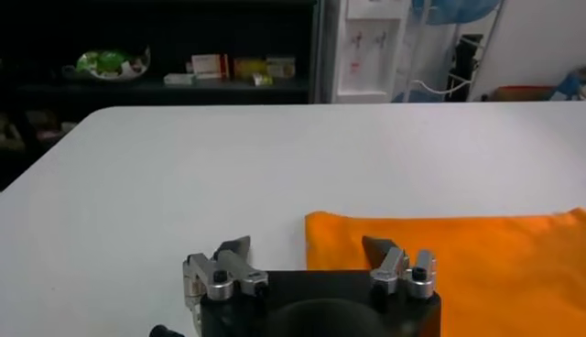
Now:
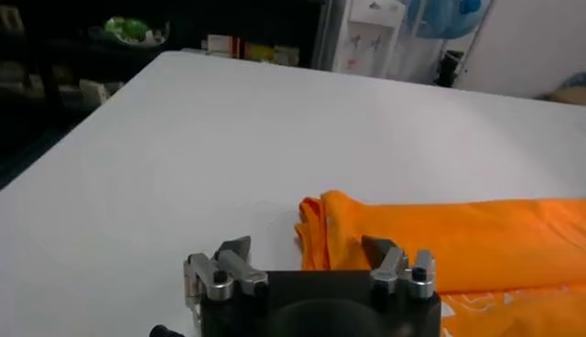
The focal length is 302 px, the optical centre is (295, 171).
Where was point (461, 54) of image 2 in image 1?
[480, 37]
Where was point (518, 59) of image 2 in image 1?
[546, 33]
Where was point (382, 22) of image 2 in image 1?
[385, 15]
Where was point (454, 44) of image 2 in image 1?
[471, 26]
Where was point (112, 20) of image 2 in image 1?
[84, 56]
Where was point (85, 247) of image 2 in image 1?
out of view
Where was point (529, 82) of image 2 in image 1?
[562, 57]
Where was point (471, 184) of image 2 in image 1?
out of view
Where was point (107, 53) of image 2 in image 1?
[84, 93]
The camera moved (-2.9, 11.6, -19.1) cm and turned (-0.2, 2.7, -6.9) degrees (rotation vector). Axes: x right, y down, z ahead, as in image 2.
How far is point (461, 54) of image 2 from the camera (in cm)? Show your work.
Same point in image 1: (480, 37)
Lens distortion: small
With the camera's turn undone = (480, 37) rotated by (0.2, -2.7, 6.9) degrees = (475, 61)
Shift in x = 475 − 461 = 14 px
Pixels from centre = 475 − 295 = 180 px
Depth = (focal length × move right − pixels from centre × move ahead) ÷ shift = (302 × (-2.9) − 180 × (-19.1)) ÷ 14 = (-875.8 − (-3438)) ÷ 14 = 2562.2 ÷ 14 = 183.0 cm
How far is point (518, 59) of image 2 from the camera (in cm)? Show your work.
Same point in image 1: (546, 33)
Lens distortion: small
With the camera's turn undone = (546, 33) rotated by (0.2, -2.7, 6.9) degrees = (537, 66)
Shift in x = 537 − 518 = 19 px
Pixels from centre = 537 − 295 = 242 px
Depth = (focal length × move right − pixels from centre × move ahead) ÷ shift = (302 × (-2.9) − 242 × (-19.1)) ÷ 19 = (-875.8 − (-4622.2)) ÷ 19 = 3746.4 ÷ 19 = 197.2 cm
